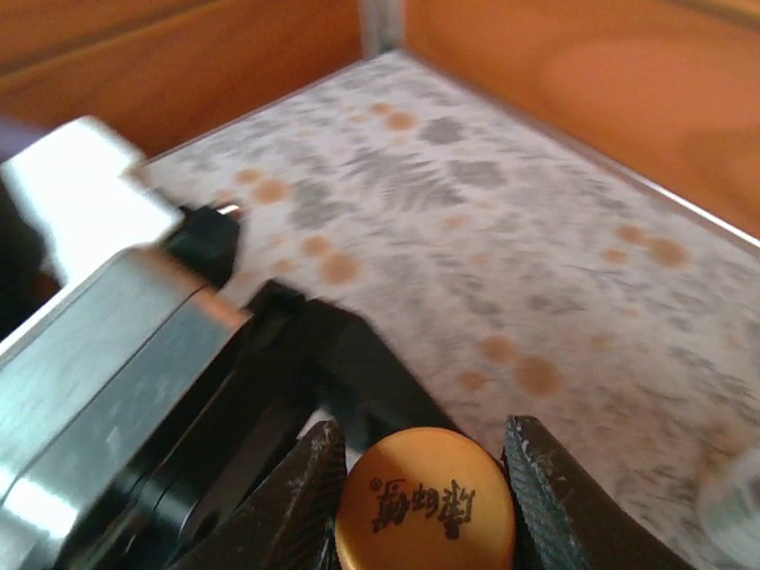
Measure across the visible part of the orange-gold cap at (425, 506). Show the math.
Actual size ≈ 2.7 cm
Edges: (341, 506), (512, 506)
Apparent size = 512 - 341 = 171 px
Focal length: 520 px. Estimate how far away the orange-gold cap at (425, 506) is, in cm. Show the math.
Depth = focal length * actual size / apparent size = 520 * 2.7 / 171 = 8.2 cm
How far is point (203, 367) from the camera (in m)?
0.077
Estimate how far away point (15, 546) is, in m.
0.063
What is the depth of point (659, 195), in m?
0.571
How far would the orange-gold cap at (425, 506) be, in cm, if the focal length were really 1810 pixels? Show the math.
Depth = focal length * actual size / apparent size = 1810 * 2.7 / 171 = 28.6 cm
